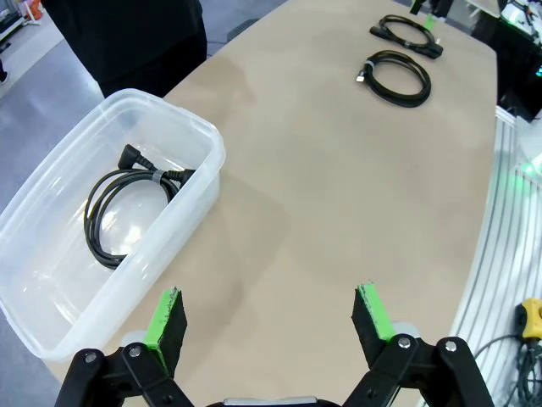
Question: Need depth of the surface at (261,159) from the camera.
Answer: roughly 46.1cm

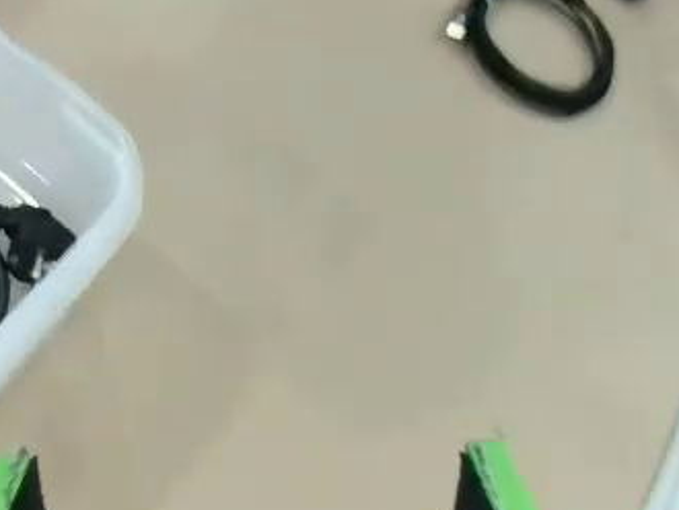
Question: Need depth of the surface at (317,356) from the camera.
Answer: roughly 44.0cm

